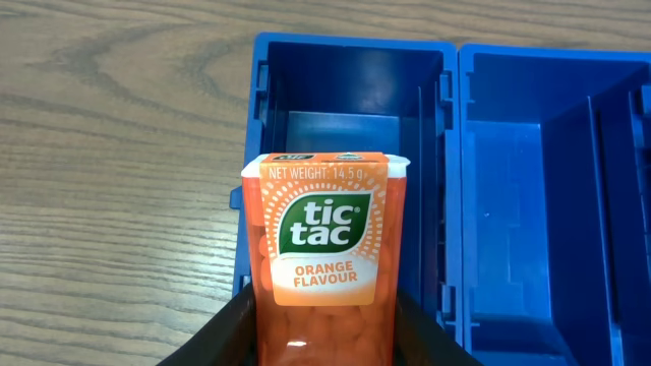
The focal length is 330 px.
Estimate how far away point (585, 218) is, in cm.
19.1
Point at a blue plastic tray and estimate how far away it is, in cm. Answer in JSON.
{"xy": [514, 122], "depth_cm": 23.5}
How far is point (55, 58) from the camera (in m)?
0.25
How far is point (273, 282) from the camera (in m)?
0.07
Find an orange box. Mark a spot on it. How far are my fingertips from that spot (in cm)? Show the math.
Where the fingertips would meet: pixel (319, 306), depth ≈ 9.6 cm
Orange box: pixel (323, 198), depth ≈ 6.6 cm
Forward = object depth - fingertip depth = 6.6 - 9.6 = -3.0 cm
Right of the fingertips ≈ 0.1 cm
Down from the fingertips ≈ -3.3 cm
Total distance = sqrt(forward^2 + right^2 + down^2) = sqrt((-3.0)^2 + 0.1^2 + (-3.3)^2) = 4.5 cm
